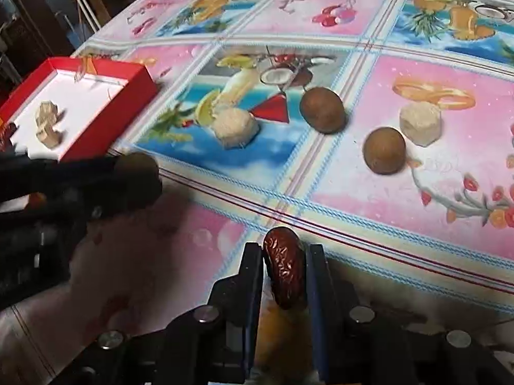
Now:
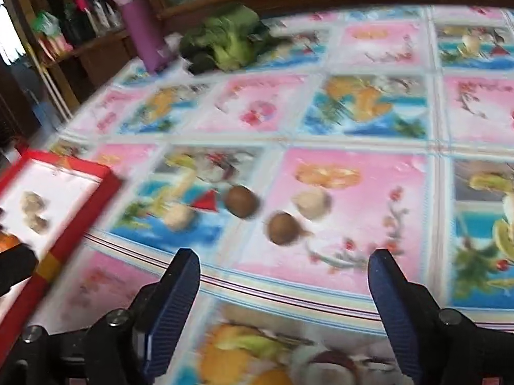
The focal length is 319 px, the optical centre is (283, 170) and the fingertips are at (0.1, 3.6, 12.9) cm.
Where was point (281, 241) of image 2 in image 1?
[382, 168]
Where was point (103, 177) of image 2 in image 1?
[135, 80]
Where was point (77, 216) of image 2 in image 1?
[99, 126]
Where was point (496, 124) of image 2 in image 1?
out of view
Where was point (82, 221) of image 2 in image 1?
[105, 133]
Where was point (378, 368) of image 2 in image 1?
[506, 359]
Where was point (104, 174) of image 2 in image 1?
[136, 76]
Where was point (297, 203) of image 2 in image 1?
[404, 118]
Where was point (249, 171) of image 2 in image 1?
[329, 76]
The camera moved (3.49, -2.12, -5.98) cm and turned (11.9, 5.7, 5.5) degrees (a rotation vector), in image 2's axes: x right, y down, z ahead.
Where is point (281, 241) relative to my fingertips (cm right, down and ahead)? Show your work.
Same point in image 1: (382, 168)
Lens distortion: small
Without the rotation = (382, 168) rotated by (-11.9, -5.7, -5.5) degrees = (352, 226)
Parallax in x = 352 - 281 = 71 px
Pixels from centre = 352 - 283 = 69 px
Depth = (focal length · move right - pixels from centre · move ahead) / parallax = (319 · 3.49 - 69 · (-5.98)) / 71 = (1113.31 - (-412.62)) / 71 = 1525.93 / 71 = 21.5 cm
Right of the camera = (x - centre x) · depth / focal length = (281 - 283) · 21.5 / 319 = -0.1 cm
Down from the camera = (y - centre y) · depth / focal length = (241 - 170) · 21.5 / 319 = 4.8 cm
From the fingertips = (right, down, depth) - fingertips = (-0.1, 4.8, 21.5) - (0.1, 3.6, 12.9) = (-0.2, 1.2, 8.6) cm
Between the fingers? no
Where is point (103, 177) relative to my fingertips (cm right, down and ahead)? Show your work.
Same point in image 1: (135, 80)
Lens distortion: too large to triangulate
Estimated depth ≈ 28.1 cm
Right of the camera ≈ -17.9 cm
Down from the camera ≈ 0.7 cm
From the fingertips = (right, down, depth) - fingertips = (-17.9, 0.7, 28.1) - (0.1, 3.6, 12.9) = (-18.0, -2.9, 15.2) cm
Between the fingers? no
